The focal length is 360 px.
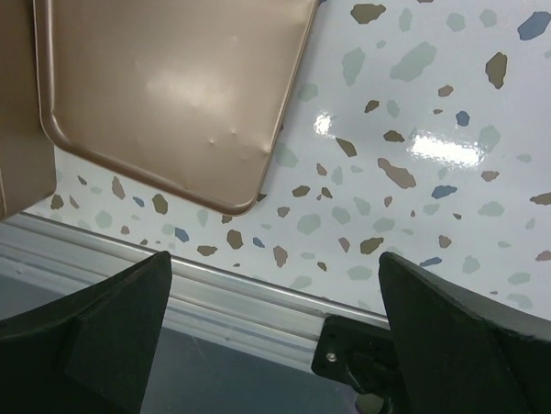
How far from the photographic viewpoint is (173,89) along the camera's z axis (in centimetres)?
26.1

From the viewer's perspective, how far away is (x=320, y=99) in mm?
240

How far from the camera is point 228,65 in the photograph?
0.244m

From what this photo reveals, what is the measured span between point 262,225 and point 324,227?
1.96 inches

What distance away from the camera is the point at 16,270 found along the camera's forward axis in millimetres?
389

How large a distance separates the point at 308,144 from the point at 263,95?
0.046 metres

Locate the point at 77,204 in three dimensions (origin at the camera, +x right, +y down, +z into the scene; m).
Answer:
(-0.183, -0.003, 0.332)

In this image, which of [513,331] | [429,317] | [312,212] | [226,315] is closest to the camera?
[513,331]

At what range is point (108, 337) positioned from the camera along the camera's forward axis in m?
0.093

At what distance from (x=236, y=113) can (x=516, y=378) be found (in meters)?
0.228

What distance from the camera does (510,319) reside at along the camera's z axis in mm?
77

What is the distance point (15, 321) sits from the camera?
3.06 inches

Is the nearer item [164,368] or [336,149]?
[336,149]

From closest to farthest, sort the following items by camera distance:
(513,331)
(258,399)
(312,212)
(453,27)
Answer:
(513,331) → (453,27) → (312,212) → (258,399)

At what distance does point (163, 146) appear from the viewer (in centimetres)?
28.3

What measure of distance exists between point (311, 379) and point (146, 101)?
11.54 inches

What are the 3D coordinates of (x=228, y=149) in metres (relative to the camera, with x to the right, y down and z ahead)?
(-0.035, -0.043, 0.270)

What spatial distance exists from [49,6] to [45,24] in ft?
0.041

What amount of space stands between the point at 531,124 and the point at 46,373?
0.261 metres

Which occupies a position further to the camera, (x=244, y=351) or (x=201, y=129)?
(x=244, y=351)

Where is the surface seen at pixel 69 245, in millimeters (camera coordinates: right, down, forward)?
(-206, 38, 357)

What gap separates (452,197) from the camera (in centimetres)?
24.6

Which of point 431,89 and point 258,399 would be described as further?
point 258,399
